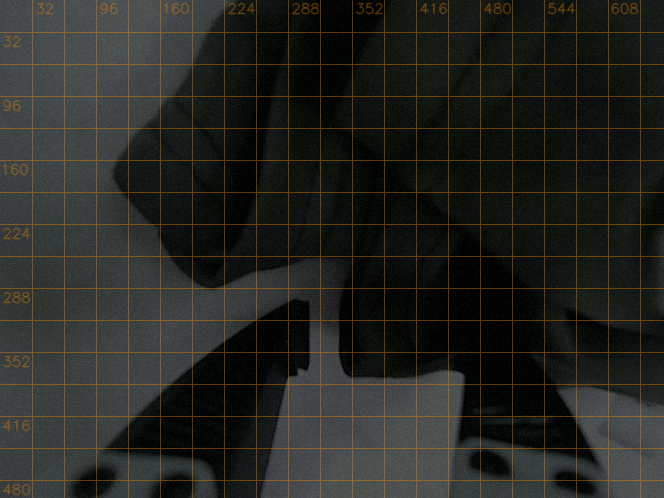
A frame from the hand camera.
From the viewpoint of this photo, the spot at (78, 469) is 0.073 metres away.
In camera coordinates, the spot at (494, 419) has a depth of 0.084 metres.
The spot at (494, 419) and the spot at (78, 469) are 0.069 metres apart.
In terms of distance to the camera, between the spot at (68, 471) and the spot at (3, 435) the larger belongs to the spot at (3, 435).
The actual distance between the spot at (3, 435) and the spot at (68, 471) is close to 0.088 metres.
